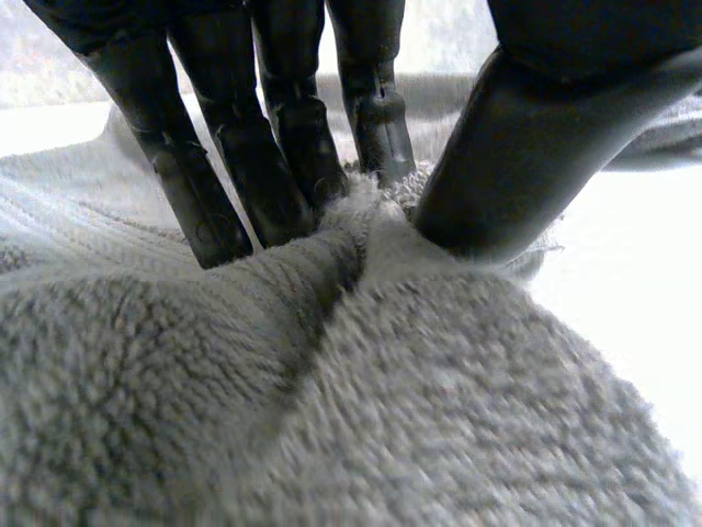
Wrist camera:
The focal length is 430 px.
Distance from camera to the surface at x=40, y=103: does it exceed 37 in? no
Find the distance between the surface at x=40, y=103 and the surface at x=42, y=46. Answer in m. 0.065
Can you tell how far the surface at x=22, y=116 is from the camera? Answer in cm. 48.2
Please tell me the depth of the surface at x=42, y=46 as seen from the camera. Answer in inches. 19.7
